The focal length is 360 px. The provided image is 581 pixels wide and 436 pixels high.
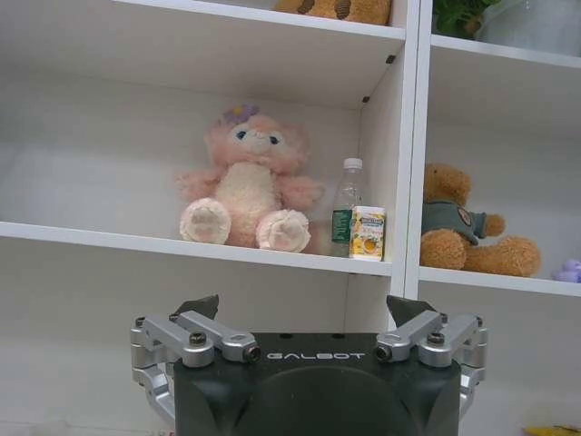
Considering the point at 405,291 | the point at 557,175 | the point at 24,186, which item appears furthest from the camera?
the point at 557,175

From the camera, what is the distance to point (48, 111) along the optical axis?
2.306 ft

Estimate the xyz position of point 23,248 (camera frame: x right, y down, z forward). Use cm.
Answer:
(-50.1, 5.3, 66.7)

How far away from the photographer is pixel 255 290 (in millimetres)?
692

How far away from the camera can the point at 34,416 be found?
0.63 meters

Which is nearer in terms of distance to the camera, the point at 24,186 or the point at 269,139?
the point at 269,139

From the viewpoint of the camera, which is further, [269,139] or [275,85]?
[275,85]

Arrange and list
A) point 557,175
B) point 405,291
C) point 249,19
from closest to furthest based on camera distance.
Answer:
point 405,291 → point 249,19 → point 557,175

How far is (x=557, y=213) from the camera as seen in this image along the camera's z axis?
0.76 metres

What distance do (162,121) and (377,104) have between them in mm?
422

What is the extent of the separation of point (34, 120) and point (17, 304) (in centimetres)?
36.0

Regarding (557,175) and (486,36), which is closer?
(486,36)

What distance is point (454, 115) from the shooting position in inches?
28.58

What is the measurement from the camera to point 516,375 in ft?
2.32

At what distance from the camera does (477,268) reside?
571 millimetres

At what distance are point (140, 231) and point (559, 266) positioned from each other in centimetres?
87.6

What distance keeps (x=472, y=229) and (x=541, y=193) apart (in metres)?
0.28

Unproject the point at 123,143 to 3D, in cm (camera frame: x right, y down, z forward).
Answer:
(-32.8, -15.5, 70.6)

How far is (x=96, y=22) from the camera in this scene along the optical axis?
0.54 m

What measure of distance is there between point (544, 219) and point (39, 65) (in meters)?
1.09

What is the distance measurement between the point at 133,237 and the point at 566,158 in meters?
0.89

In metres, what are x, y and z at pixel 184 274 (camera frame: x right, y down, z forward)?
(-0.197, 0.105, 0.685)

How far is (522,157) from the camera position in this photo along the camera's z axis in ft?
2.52
